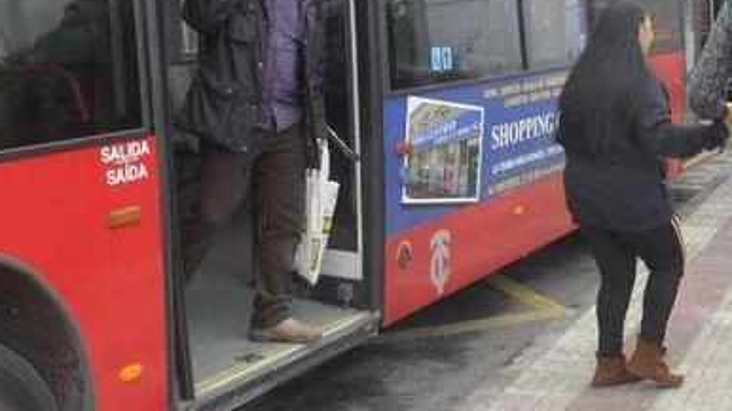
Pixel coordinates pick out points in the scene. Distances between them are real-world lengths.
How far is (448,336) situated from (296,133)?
2.00m

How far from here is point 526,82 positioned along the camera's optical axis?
261 inches

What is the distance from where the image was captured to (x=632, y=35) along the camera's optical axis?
15.6 ft

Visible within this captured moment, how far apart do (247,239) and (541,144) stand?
1.84m

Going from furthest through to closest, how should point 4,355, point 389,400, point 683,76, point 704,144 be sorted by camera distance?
point 683,76, point 389,400, point 704,144, point 4,355

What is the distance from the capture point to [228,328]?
5.16m

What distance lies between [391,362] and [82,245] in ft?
8.86

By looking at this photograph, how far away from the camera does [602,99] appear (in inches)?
188

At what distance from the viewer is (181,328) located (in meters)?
4.07

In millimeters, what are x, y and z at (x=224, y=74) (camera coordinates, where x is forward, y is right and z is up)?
(4518, -548, 511)

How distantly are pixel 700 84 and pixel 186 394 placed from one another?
2292mm

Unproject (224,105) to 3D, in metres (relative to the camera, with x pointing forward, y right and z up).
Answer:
(4.51, -0.55, 0.39)

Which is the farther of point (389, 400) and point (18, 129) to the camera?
point (389, 400)

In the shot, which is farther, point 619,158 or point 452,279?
point 452,279

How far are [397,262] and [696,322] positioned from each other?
6.35 ft

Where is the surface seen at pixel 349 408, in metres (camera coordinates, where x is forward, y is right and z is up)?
(5.35, -0.07, -0.92)

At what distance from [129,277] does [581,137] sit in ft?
6.85

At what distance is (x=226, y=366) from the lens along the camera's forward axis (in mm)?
4629

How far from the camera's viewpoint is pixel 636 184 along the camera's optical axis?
4.88 meters

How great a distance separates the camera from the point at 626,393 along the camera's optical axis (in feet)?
17.3

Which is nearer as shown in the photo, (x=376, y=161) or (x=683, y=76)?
(x=376, y=161)

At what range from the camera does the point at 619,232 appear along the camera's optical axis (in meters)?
4.98

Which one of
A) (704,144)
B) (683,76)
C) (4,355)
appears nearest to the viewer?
(4,355)
